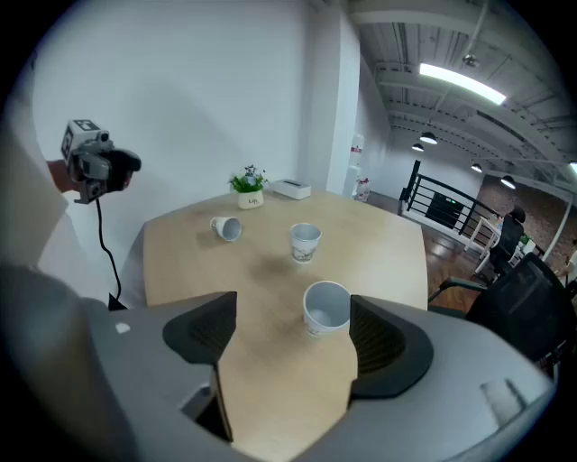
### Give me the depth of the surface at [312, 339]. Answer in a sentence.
Measured from the camera, the surface at [312, 339] is 199 millimeters away.

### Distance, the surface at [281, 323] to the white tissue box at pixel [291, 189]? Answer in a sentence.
The segment joining the surface at [281, 323] and the white tissue box at pixel [291, 189] has a length of 641 millimeters.

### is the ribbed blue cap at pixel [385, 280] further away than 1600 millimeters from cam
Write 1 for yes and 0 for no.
I can't see the ribbed blue cap here.

